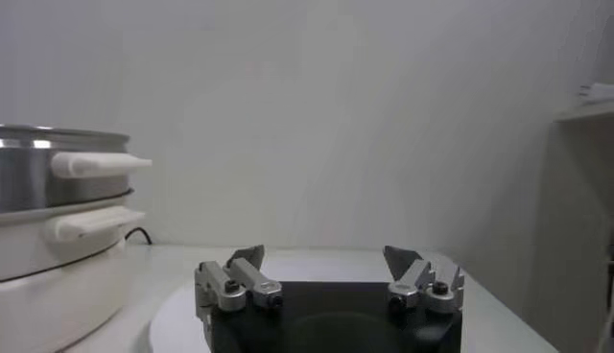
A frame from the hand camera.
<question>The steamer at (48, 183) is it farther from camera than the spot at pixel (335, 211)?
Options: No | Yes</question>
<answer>No</answer>
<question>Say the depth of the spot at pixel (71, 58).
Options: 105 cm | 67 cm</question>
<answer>67 cm</answer>
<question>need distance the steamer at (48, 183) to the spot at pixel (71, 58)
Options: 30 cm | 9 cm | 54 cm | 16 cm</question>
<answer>54 cm</answer>
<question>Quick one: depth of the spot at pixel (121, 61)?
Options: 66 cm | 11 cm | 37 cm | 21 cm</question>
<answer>66 cm</answer>
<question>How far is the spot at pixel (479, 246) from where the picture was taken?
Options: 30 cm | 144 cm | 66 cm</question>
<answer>66 cm</answer>
